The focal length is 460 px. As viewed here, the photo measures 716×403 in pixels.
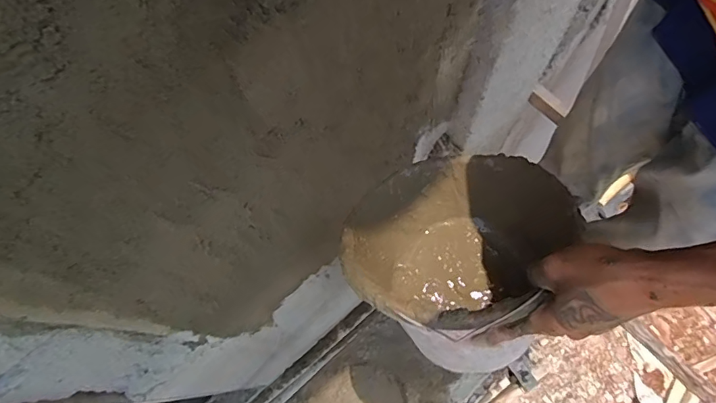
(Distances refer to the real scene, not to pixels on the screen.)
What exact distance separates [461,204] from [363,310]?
3.691 feet

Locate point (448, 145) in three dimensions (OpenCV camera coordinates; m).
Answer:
(0.267, -0.166, 1.344)

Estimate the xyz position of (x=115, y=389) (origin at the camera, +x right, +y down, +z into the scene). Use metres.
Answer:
(-0.554, 0.430, 1.046)

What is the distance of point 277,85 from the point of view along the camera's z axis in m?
0.581

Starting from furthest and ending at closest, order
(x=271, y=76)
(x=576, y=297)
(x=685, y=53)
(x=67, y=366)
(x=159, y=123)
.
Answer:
(x=67, y=366), (x=271, y=76), (x=159, y=123), (x=685, y=53), (x=576, y=297)

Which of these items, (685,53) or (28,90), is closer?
(28,90)

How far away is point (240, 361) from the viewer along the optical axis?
61.73 inches

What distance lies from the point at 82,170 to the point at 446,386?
3.222 feet

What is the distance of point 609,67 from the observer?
1.807 ft

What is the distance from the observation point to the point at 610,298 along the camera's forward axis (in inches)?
13.67

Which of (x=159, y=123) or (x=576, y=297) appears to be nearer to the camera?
(x=576, y=297)

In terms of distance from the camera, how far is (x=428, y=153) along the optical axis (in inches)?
54.16

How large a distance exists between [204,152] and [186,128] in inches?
2.43

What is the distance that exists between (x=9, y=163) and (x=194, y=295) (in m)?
0.507

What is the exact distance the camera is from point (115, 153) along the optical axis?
0.478 m

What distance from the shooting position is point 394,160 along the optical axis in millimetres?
1090

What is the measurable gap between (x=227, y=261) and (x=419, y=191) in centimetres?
42.1

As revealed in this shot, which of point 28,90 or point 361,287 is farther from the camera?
point 361,287

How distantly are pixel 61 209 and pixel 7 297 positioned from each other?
14.6cm

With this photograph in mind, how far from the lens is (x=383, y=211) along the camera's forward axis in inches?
23.30

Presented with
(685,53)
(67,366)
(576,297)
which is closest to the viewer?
(576,297)

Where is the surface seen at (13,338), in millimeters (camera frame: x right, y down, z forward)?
(-472, 188, 628)

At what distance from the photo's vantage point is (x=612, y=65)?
543 millimetres
